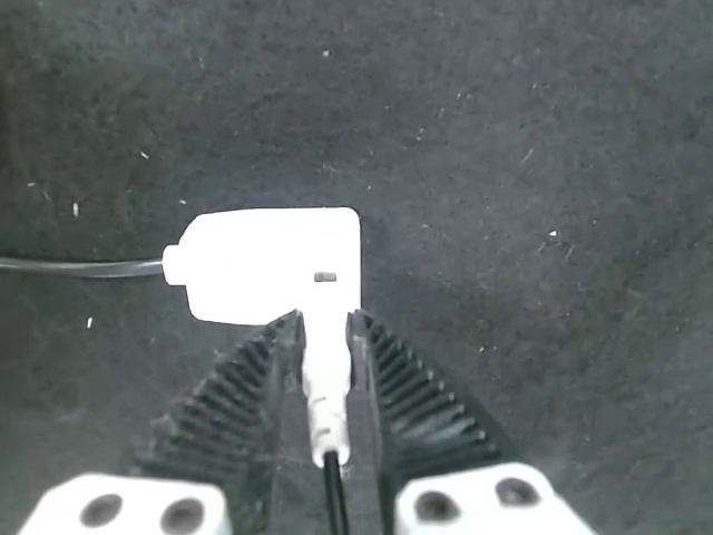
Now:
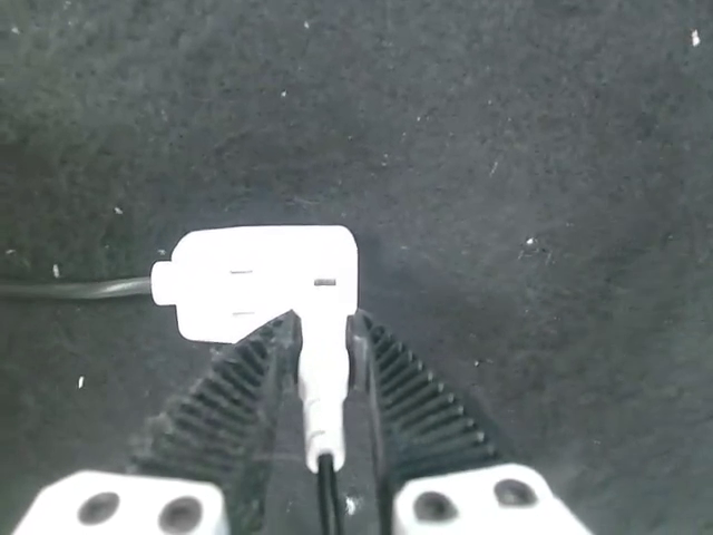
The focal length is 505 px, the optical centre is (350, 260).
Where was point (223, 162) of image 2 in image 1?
[255, 118]
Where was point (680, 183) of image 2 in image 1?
[712, 192]
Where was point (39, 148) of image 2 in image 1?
[71, 82]
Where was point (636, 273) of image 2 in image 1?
[654, 278]
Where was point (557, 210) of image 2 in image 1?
[586, 205]
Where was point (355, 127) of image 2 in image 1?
[394, 97]
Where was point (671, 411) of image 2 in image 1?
[666, 417]
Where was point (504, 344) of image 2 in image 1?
[511, 333]
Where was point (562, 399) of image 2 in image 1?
[560, 393]
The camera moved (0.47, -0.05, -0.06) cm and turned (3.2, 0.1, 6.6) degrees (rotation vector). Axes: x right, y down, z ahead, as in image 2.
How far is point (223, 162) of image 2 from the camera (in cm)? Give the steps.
Match in image 1: (255, 118)
Lens distortion: small
Corrected for the turn = (255, 118) rotated by (-3.2, -0.1, -6.6) degrees = (241, 160)
Shift in x = 241 - 223 = 18 px
Pixels from centre = 241 - 350 = -109 px
Depth = (focal length * move right - pixels from centre * move ahead) / shift = (505 * 0.47 - (-109) * (-0.06)) / 18 = (237.35 - 6.54) / 18 = 230.81 / 18 = 12.8 cm
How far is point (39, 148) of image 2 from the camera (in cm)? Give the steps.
Match in image 1: (71, 82)
Lens distortion: small
Corrected for the turn = (71, 82) rotated by (-3.2, -0.1, -6.6) degrees = (58, 145)
Shift in x = 58 - 39 = 19 px
Pixels from centre = 58 - 350 = -292 px
Depth = (focal length * move right - pixels from centre * move ahead) / shift = (505 * 0.47 - (-292) * (-0.06)) / 19 = (237.35 - 17.52) / 19 = 219.83 / 19 = 11.6 cm
